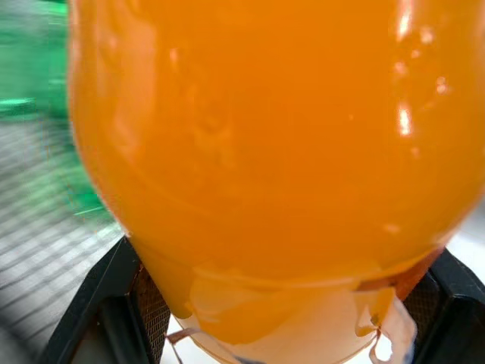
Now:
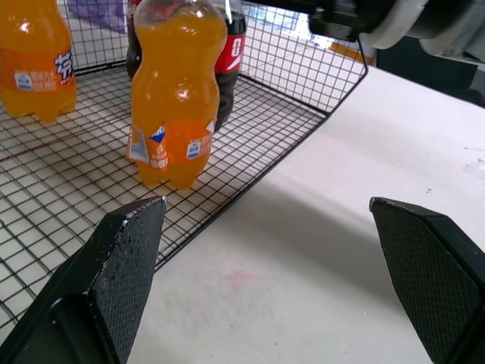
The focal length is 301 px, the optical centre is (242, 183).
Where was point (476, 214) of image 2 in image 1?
out of view
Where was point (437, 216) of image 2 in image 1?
on the gripper
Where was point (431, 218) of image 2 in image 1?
on the gripper
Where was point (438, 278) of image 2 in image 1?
on the gripper
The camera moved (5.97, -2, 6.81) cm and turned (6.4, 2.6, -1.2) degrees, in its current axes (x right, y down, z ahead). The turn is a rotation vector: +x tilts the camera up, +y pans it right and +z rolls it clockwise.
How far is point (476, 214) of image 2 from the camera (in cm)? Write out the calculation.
In image 1: out of view, so can't triangulate
Depth by eye ≈ 29.7 cm
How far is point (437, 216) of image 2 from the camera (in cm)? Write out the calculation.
In image 1: it moves with the camera, so can't triangulate
Depth by eye ≈ 7.5 cm
